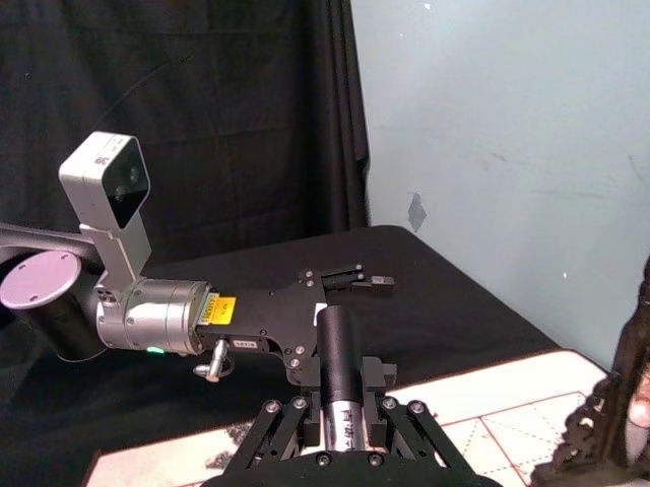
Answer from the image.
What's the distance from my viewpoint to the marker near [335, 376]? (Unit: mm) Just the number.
148
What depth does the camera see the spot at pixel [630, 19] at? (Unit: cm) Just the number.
32.1
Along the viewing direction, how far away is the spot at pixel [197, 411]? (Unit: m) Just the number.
0.400
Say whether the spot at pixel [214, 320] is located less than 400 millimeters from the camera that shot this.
Yes
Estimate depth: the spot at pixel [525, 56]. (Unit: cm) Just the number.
42.3
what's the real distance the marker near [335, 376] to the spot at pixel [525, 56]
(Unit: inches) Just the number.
16.8
